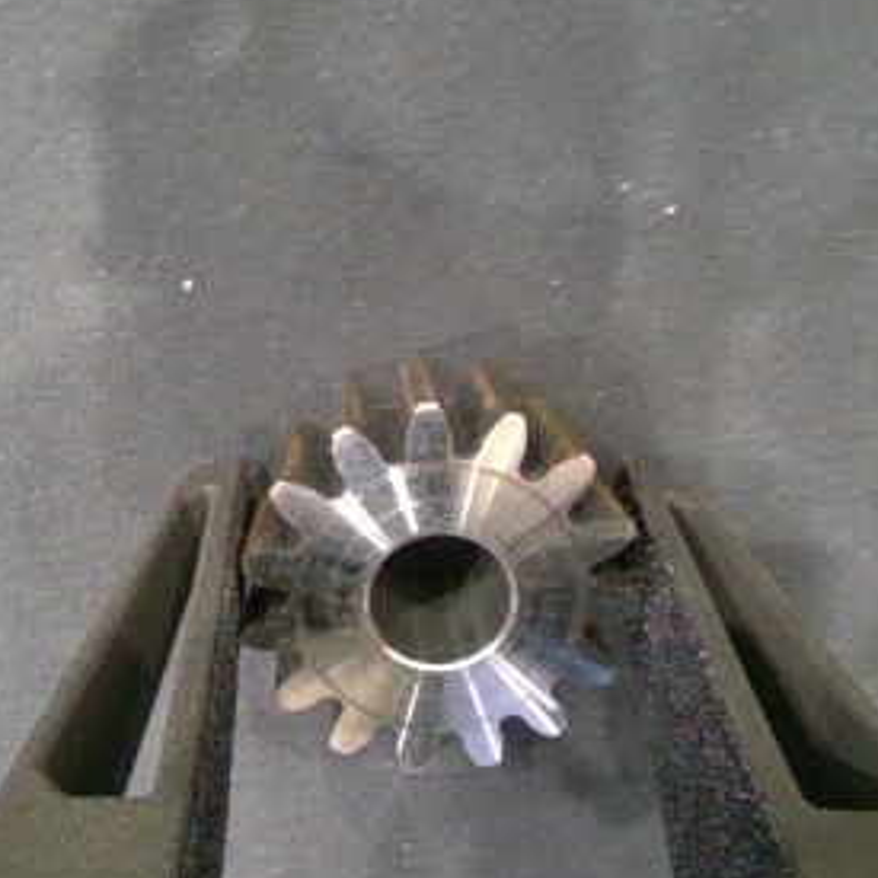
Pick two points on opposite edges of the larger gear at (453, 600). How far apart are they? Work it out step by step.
Real span ≈ 3.5 cm
Endpoints: (448, 425), (458, 734)
Span in pixels = sqrt((458 - 448)^2 + (734 - 425)^2) = 309 px
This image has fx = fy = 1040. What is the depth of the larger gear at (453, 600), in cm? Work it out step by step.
Distance from the camera = focal length * real span / span in pixels = 1040 * 3.5 / 309 = 11.8 cm
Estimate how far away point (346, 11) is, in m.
0.11
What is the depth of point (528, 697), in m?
0.12
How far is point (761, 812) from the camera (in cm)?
7.7
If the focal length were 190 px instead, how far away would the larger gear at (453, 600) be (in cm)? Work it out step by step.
Distance from the camera = focal length * real span / span in pixels = 190 * 3.5 / 309 = 2.2 cm
